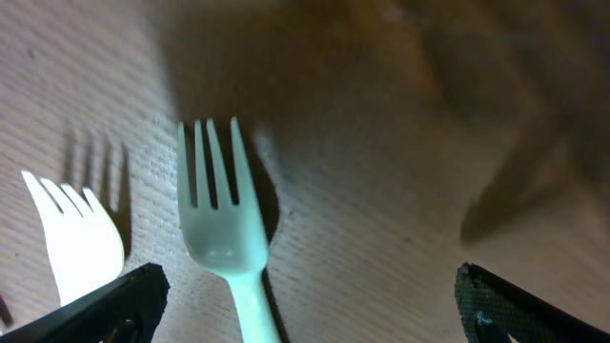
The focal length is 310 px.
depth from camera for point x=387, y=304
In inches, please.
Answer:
4.8
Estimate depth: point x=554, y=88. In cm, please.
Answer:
7.9
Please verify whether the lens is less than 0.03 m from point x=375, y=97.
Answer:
No.
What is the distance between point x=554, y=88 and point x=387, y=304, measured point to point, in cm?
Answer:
9.1
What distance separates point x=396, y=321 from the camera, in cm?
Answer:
12.6
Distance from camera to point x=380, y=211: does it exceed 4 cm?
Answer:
Yes.
